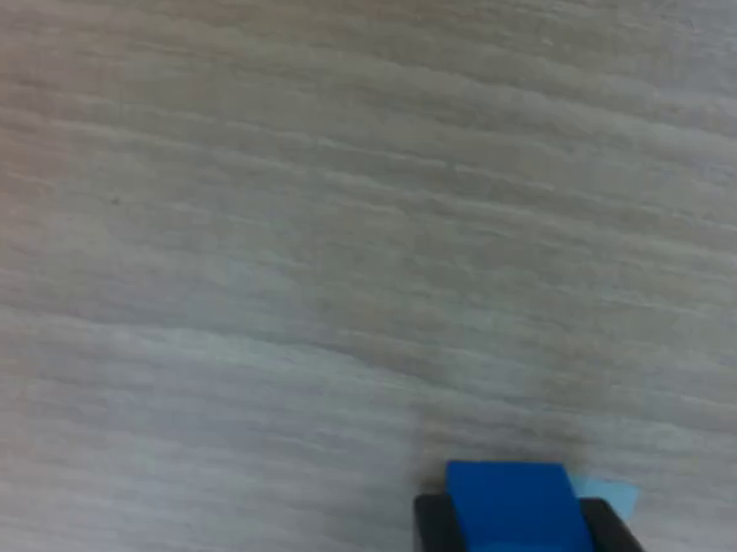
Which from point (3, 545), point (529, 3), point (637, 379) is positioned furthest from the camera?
point (3, 545)

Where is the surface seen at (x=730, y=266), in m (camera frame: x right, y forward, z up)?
(0.069, 0.146, 0.002)

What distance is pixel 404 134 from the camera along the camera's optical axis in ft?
0.456

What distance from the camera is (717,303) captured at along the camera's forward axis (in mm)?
149

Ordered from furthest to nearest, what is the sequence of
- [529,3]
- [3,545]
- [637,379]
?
[3,545] → [637,379] → [529,3]

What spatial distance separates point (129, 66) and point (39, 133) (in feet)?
0.073

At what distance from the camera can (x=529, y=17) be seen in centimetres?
13.1

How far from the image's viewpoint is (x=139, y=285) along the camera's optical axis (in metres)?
0.152

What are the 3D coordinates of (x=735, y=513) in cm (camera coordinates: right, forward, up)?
(8.0, 16.8, -5.2)

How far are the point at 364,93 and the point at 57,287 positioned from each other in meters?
0.073

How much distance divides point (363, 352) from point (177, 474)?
2.06 inches

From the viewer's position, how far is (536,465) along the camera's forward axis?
0.162 meters

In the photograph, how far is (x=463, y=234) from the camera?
0.146 meters

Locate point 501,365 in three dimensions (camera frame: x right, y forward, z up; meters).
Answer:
(0.027, 0.156, -0.019)

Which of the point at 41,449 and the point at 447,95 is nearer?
the point at 447,95

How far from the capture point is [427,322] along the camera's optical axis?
0.153 metres

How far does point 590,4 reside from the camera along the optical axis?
5.11 inches

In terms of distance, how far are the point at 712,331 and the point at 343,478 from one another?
83 mm

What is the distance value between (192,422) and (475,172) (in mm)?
81

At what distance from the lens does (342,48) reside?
13.4 centimetres

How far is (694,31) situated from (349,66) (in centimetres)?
5.9

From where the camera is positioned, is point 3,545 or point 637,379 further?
point 3,545

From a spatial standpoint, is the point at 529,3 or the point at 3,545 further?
the point at 3,545
